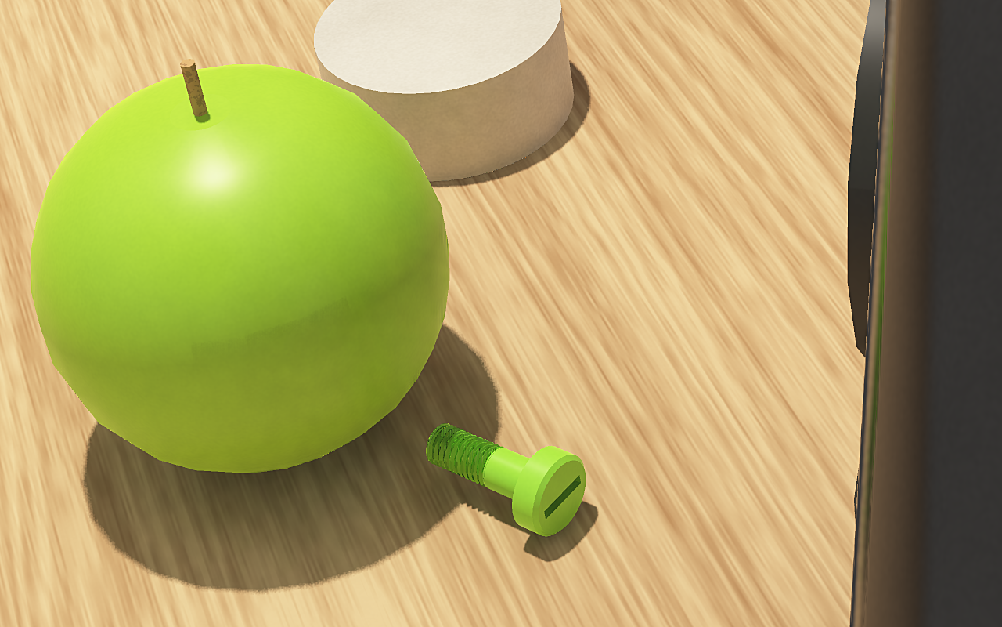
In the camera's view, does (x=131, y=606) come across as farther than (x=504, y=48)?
No

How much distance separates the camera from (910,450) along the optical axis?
0.20m

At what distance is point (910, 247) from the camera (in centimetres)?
19.7

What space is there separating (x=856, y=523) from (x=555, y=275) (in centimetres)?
26.3

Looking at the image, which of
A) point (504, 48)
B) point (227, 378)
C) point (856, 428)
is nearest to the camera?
point (227, 378)

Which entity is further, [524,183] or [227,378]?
[524,183]

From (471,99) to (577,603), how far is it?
129 mm

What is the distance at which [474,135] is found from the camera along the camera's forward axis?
492mm

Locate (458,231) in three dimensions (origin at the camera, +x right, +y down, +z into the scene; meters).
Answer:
(-0.009, -0.017, 0.485)

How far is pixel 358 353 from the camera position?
15.83 inches

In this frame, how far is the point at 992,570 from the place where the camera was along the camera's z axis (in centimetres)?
18.7

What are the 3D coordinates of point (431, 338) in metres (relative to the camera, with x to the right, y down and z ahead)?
(-0.012, 0.005, 0.421)

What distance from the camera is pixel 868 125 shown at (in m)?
0.30

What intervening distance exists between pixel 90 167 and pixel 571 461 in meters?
0.10

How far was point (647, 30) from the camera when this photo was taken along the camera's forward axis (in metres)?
0.53

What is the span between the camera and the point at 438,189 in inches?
19.58

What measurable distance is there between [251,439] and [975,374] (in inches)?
9.14
